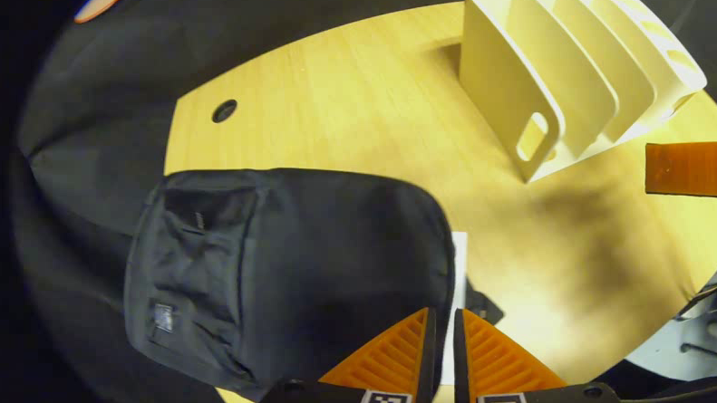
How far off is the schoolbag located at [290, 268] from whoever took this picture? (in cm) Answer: About 30.7 centimetres.
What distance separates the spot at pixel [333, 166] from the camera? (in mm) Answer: About 378 millimetres.
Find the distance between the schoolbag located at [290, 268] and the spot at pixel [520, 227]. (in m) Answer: About 0.267 metres.
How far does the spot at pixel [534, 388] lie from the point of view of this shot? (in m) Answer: About 0.064 metres.
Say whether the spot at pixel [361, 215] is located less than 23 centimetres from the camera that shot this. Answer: No.
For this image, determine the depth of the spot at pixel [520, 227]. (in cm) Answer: About 29.4 centimetres.
